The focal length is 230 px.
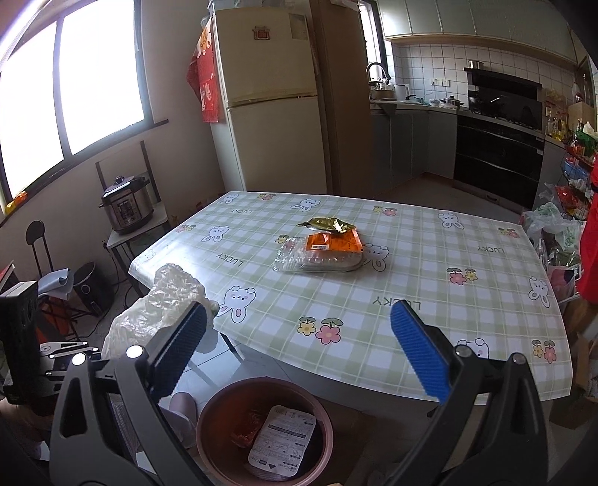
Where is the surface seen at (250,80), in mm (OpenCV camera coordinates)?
(-207, -681, 799)

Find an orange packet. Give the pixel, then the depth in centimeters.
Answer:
[332,243], 49.1 centimeters

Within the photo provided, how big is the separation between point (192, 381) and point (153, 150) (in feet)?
4.329

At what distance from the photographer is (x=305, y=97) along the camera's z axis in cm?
97.2

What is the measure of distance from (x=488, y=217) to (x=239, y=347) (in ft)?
6.461

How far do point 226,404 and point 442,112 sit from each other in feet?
8.113

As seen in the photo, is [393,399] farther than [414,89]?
No

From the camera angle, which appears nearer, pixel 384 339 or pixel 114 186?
pixel 384 339

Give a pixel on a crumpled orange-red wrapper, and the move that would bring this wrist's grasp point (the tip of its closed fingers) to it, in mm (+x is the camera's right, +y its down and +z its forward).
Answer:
(246,430), offset (-130, 431, 281)

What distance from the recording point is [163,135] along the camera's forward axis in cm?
117.1

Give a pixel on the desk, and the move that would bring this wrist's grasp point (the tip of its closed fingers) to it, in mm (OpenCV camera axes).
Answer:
(373, 299), offset (139, 75, 278)

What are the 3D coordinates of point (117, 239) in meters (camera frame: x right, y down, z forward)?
(-0.941, 0.000, 0.921)

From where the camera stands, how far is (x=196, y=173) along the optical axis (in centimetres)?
141.5

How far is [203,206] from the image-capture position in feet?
4.817

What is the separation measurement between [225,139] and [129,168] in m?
0.726

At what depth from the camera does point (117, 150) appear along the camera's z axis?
3.335ft

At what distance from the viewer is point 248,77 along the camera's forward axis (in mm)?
785

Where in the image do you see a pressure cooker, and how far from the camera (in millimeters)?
(127,203), 887 millimeters

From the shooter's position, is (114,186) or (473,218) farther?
(114,186)

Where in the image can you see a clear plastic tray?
(317, 261)

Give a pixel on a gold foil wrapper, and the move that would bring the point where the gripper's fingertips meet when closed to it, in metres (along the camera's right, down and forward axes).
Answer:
[327, 224], offset (0.064, -0.073, 0.409)

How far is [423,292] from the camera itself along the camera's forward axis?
39.7 centimetres

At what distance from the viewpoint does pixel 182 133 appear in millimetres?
1237
